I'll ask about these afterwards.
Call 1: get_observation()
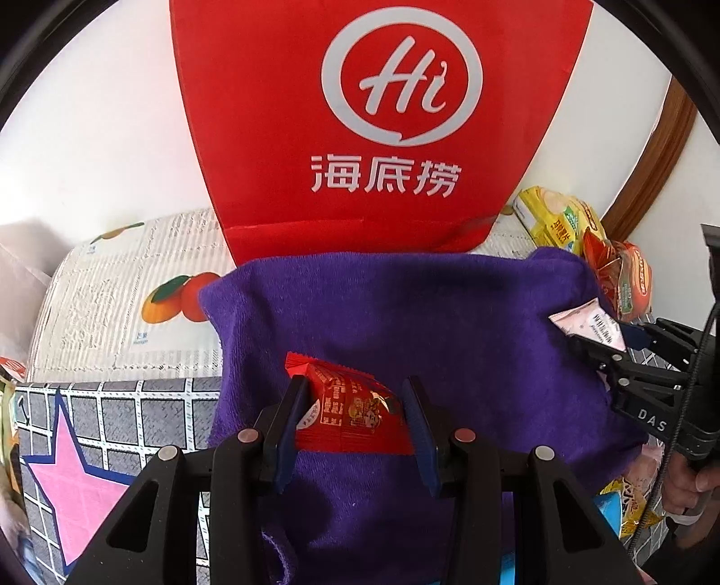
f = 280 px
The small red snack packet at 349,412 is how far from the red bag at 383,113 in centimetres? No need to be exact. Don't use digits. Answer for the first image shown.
Fourteen centimetres.
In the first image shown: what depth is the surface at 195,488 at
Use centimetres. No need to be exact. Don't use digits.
Six centimetres.
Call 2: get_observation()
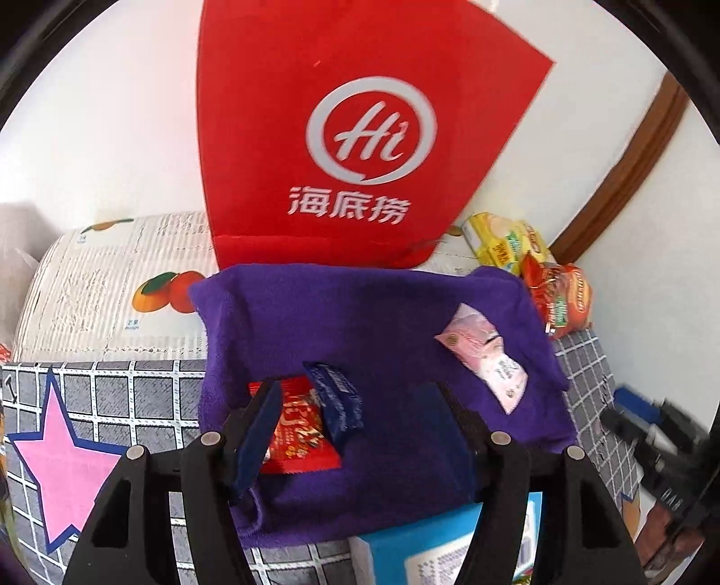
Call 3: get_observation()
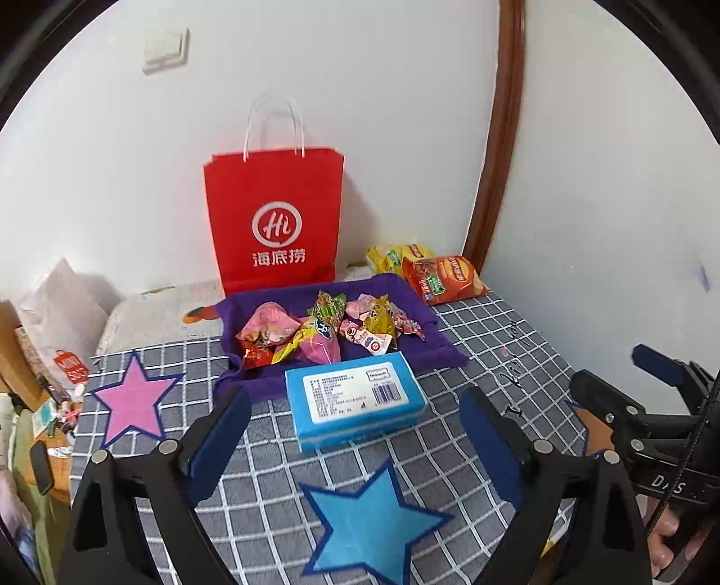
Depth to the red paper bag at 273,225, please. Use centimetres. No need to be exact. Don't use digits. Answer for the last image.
Forty-four centimetres.
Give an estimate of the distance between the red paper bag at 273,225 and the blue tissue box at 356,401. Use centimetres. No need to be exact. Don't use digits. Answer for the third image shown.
Thirty-one centimetres.
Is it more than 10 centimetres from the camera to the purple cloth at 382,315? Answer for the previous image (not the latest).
Yes.
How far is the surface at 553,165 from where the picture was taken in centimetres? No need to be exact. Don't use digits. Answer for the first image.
Twenty-eight centimetres.
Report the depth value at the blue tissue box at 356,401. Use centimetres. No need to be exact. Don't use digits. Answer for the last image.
Thirty centimetres.
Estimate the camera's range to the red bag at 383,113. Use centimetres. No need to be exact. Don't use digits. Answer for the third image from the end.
Twelve centimetres.
